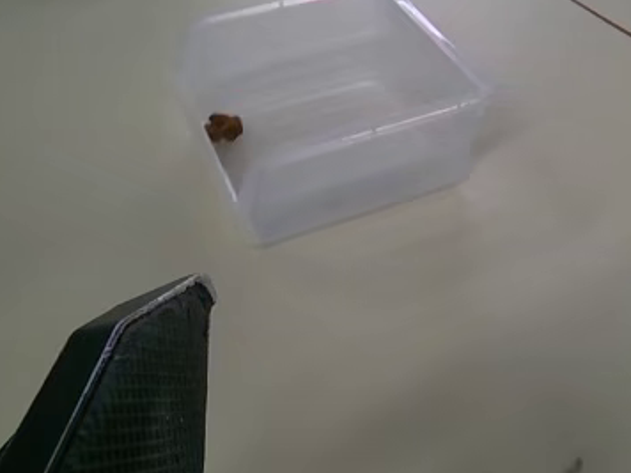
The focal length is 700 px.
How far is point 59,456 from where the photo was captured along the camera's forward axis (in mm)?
64

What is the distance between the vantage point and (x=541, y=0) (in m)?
0.36

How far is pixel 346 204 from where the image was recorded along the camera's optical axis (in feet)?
0.82

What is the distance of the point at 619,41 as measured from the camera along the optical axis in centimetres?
32.7

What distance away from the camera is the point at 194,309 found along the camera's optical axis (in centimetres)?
9.8

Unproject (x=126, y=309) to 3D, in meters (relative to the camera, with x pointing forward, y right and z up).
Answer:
(0.087, -0.023, -0.009)

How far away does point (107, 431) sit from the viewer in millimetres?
70

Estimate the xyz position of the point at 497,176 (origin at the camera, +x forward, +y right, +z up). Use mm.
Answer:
(267, 71, 24)

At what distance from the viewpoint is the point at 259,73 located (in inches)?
12.25

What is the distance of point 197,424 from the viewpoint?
0.293 feet

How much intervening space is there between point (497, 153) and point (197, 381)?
0.21 metres

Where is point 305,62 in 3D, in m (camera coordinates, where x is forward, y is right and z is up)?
(0.318, -0.004, 0.079)

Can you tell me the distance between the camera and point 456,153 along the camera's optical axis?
0.26 metres
